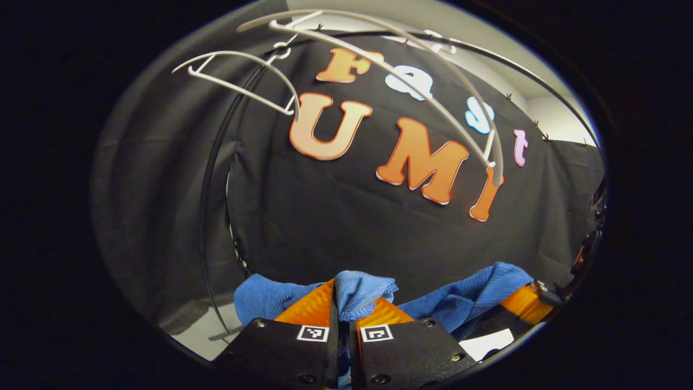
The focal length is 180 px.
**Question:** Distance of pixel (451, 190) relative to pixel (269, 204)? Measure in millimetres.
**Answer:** 802 millimetres

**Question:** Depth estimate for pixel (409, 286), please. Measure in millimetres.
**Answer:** 679 millimetres

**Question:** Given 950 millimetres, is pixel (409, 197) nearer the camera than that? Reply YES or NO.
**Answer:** YES

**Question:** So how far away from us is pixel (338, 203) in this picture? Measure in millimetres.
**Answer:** 670 millimetres

